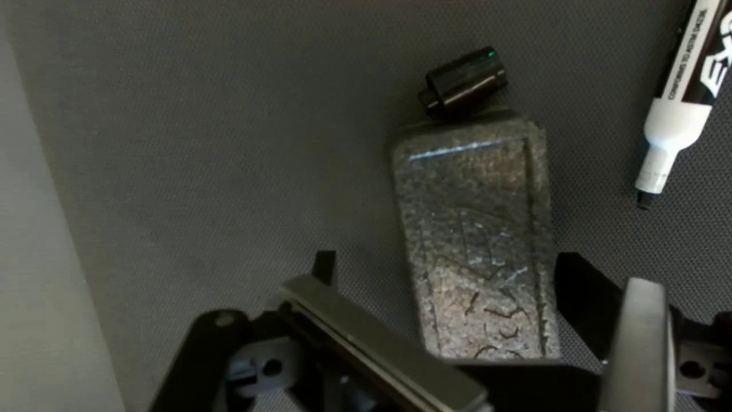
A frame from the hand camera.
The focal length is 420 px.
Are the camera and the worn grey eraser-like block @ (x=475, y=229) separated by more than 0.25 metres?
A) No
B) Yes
A

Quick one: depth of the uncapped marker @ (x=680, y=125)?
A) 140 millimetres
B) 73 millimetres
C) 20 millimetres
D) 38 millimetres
A

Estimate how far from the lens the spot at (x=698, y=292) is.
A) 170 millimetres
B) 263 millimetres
A

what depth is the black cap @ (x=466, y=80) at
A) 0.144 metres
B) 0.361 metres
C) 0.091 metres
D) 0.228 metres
A

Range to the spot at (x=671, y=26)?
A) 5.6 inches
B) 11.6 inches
A

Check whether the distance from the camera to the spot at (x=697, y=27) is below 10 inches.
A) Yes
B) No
A

